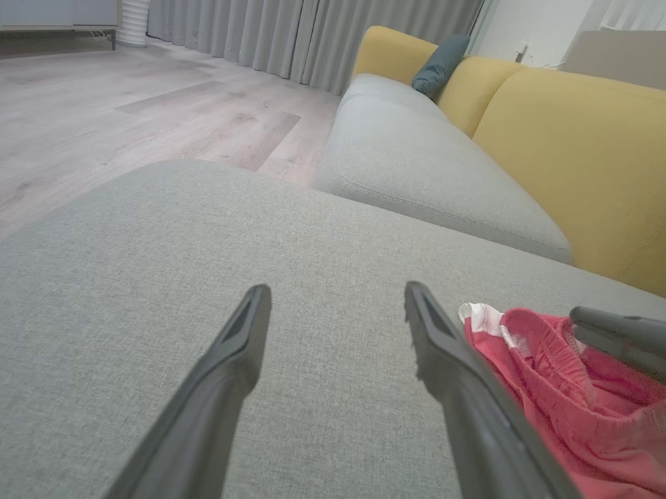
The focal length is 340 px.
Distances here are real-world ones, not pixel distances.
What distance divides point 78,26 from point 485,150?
254.6 centimetres

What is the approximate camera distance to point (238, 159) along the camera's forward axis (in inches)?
56.71

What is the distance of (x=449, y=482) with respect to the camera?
180 millimetres

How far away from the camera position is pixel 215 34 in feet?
11.114

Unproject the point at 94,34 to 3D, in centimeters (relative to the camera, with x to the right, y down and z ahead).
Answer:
(-186.1, -168.2, 262.6)

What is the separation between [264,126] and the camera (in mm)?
1934

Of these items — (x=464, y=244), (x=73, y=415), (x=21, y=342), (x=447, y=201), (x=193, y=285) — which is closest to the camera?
(x=73, y=415)

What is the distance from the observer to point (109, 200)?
336 millimetres

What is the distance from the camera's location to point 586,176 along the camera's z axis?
2.571 ft

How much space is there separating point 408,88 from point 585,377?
2425mm

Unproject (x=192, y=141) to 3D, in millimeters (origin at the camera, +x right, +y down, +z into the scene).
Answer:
(-601, -465, 1470)

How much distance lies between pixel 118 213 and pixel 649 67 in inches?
61.28

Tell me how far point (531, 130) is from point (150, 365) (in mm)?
1253

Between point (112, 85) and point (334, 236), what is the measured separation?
2037 millimetres

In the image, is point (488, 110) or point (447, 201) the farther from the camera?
point (488, 110)

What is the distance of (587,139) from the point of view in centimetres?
82.6

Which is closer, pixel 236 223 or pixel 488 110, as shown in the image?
pixel 236 223

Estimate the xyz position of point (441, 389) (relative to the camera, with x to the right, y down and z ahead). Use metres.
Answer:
(0.026, 0.033, 0.078)

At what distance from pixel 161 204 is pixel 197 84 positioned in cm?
234.3

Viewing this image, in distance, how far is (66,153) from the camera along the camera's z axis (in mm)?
1100

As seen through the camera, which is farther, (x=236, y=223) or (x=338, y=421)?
(x=236, y=223)

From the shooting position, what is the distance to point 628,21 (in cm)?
141.8

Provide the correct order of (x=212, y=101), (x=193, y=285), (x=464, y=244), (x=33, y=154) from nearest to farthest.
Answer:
(x=193, y=285)
(x=464, y=244)
(x=33, y=154)
(x=212, y=101)
